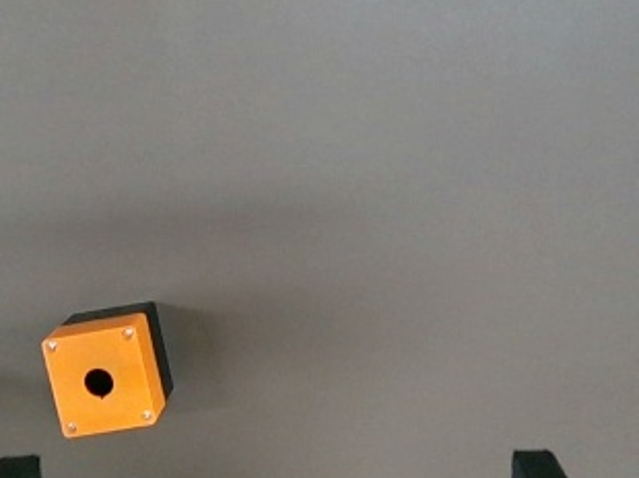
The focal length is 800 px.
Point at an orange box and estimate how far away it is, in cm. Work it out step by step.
Position in the image: (108, 367)
Edge pixels: (96, 312), (119, 429)
Apparent size = √((119 - 96)² + (429 - 312)²) = 119 px
True size ≈ 8.9 cm
Depth = focal length × true size / apparent size = 800 × 8.9 / 119 = 59.8 cm
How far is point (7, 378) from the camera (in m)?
0.652
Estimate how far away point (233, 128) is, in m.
0.618
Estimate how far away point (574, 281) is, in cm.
62.9
